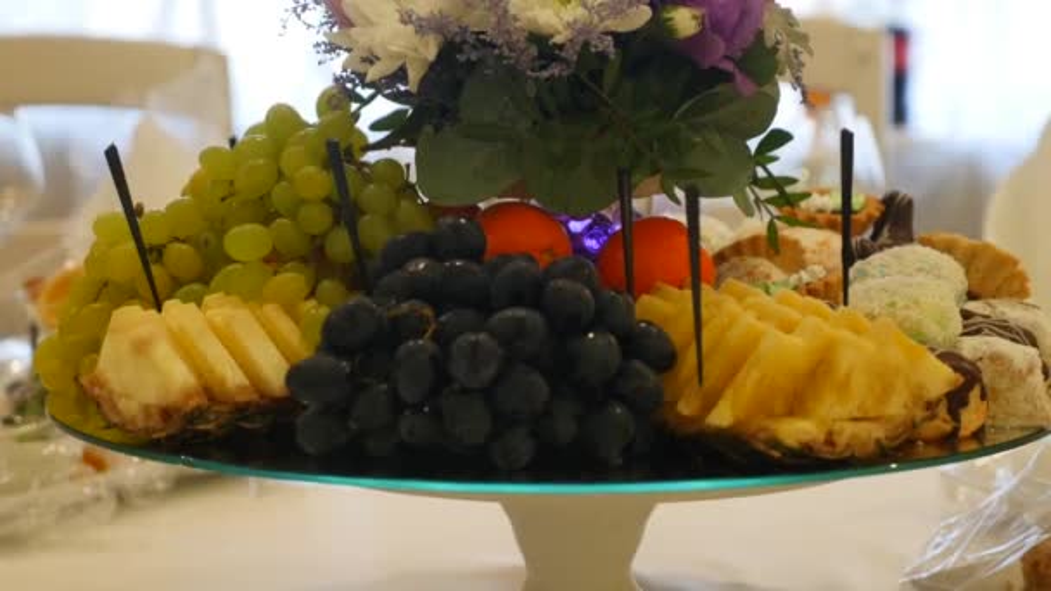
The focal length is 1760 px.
The sliced pineapple wedge @ x=248, y=344 lies at roughly 819 mm from the camera.
From the look of it, the pineapple slice @ x=771, y=375 is 765 mm from the camera.
Looking through the camera, the pastry @ x=913, y=268 is about 961 mm away.
The orange fruit @ x=654, y=258 is at a depth of 878 mm.
Looking at point x=9, y=476 and point x=792, y=460, the one further back is point x=9, y=476.
The 3D distance between point x=9, y=476 and the pineapple slice @ x=771, y=375 comes to 547 mm.
In camera coordinates, the black cocktail skewer @ x=695, y=273 has a depth of 784 mm.
